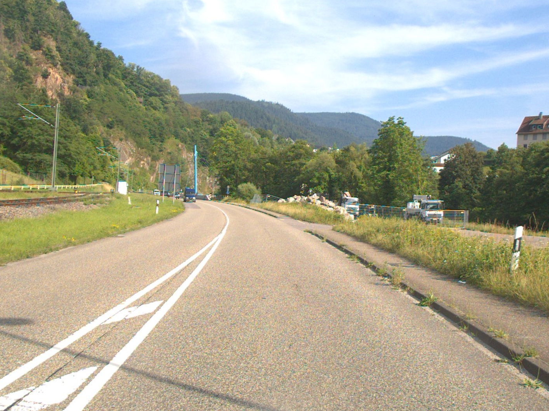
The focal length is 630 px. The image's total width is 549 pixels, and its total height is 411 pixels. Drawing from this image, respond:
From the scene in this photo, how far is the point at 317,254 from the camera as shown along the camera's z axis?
18.7 meters

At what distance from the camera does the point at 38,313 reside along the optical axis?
8.72 metres

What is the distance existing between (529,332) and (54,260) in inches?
479

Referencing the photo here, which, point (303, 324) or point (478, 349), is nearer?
point (478, 349)

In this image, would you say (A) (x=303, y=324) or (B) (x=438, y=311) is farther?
(B) (x=438, y=311)

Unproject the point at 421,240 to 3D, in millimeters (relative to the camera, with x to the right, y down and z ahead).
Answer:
(4256, 967, 18059)

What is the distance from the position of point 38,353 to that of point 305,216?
44.2 meters

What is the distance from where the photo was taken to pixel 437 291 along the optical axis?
1006 cm

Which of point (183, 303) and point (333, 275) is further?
point (333, 275)

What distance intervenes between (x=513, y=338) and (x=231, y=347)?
10.3 feet

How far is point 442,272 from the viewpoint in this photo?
44.4 ft

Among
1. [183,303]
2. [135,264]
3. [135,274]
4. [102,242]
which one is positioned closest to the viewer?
[183,303]

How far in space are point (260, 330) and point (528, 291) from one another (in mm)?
4413

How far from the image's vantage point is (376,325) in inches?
318

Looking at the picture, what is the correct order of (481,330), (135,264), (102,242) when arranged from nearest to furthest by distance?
1. (481,330)
2. (135,264)
3. (102,242)

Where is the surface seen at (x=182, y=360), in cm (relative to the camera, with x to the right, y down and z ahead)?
(-90, 145, 621)

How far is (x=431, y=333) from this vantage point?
765 centimetres

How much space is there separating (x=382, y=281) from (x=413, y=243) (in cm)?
594

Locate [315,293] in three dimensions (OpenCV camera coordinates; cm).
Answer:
(71, 145, 1082)

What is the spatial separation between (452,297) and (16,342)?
19.3 feet

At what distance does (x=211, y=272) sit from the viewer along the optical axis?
45.4 feet

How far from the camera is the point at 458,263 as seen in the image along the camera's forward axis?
12804 mm

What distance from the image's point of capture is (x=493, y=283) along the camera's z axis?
10.7 meters
